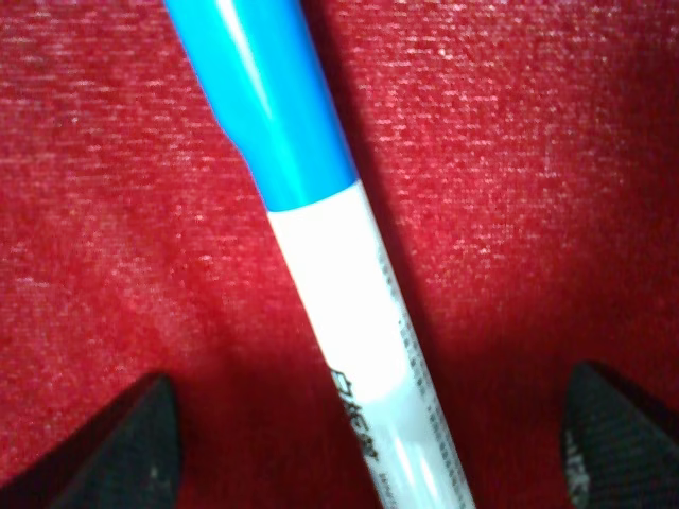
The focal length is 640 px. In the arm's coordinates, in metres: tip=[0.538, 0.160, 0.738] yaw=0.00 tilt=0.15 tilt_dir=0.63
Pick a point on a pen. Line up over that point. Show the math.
Pen: pixel (248, 48)
Spot straight below the gripper: (363, 415)
Error right in the image: about -0.018 m
Error up in the image: about 0.067 m
Image right, in the arm's axes = (cos(yaw), sin(yaw)) = (cos(0.00), sin(0.00)) = (1.000, 0.000)
Image up, in the arm's axes = (-sin(yaw), cos(yaw)) = (0.000, 1.000)
Move = error right * image right + error up * image up = -0.018 * (1.000, 0.000) + 0.067 * (0.000, 1.000) = (-0.018, 0.067) m
Goal = tip + move = (0.538, 0.160) + (-0.018, 0.067) = (0.520, 0.227) m
Length of the move = sqrt((-0.018)^2 + 0.067^2) = 0.069 m
Already lined up (within 0.02 m)? 0.069 >= 0.02, so no
